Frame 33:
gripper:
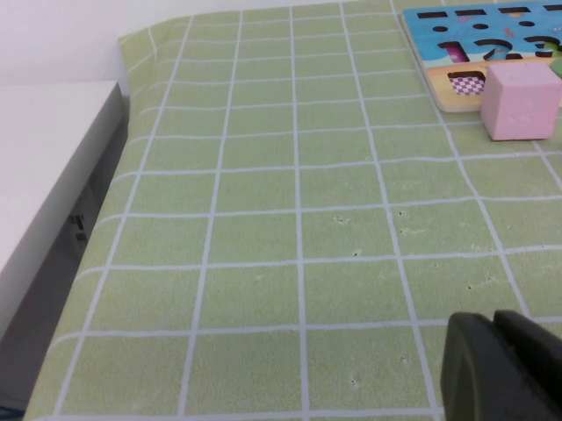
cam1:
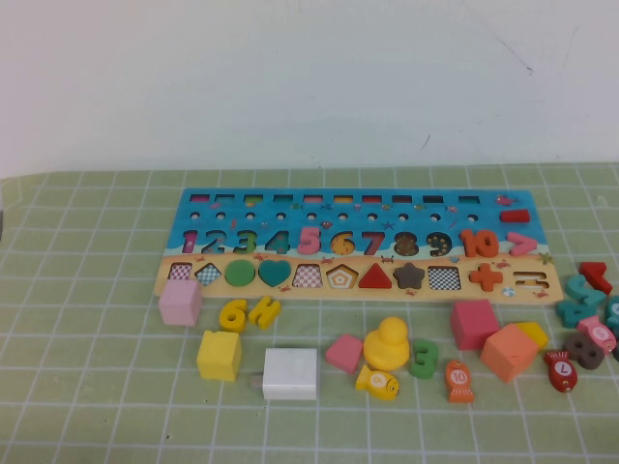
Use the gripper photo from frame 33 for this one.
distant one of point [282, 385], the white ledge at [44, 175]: the white ledge at [44, 175]
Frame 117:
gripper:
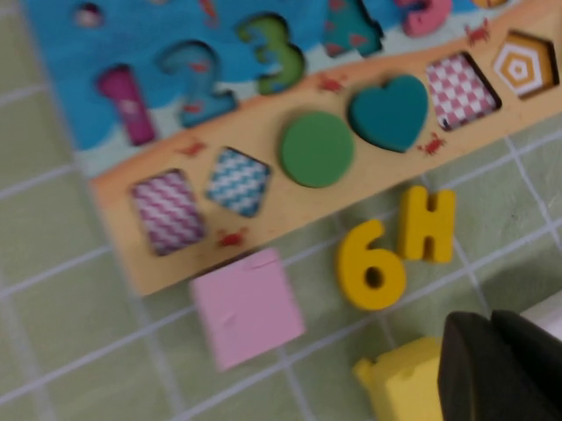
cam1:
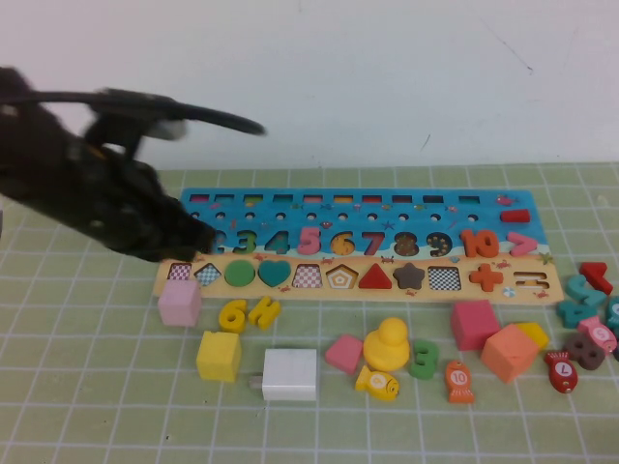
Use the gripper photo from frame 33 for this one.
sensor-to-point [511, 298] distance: 9.5 in
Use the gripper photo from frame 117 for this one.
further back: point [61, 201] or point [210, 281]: point [61, 201]
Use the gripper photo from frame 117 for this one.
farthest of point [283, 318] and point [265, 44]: point [265, 44]
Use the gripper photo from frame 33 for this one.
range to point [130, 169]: 13.4 in
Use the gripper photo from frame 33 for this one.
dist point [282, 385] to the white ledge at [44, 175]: 12.4 in
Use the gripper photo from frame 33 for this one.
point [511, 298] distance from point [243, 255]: 5.0 in
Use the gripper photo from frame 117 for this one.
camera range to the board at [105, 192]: 9.7 in
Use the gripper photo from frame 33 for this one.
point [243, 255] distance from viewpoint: 10.7 in
